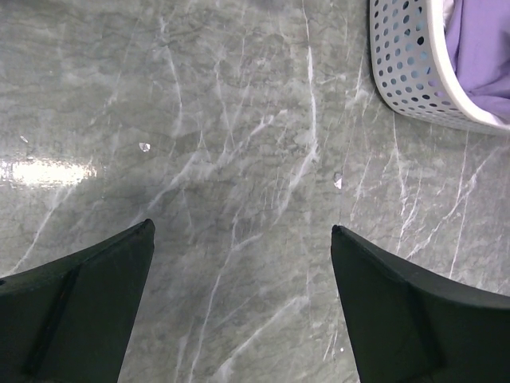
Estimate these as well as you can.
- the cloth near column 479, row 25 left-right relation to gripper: Right.
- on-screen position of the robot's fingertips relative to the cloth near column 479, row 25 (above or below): Below.
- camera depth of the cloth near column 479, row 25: 284 mm.
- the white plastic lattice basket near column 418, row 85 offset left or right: Right: 144 mm.
